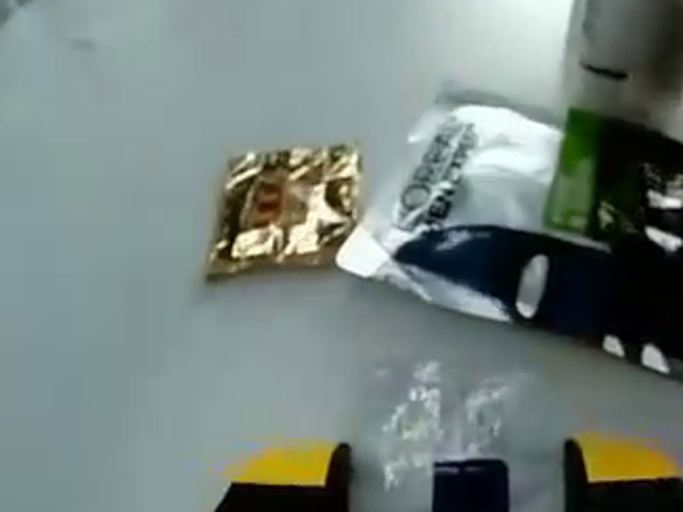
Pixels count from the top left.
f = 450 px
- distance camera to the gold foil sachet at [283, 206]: 182 mm
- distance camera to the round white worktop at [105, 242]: 194 mm
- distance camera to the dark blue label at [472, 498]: 107 mm
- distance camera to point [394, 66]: 225 mm
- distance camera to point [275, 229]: 176 mm
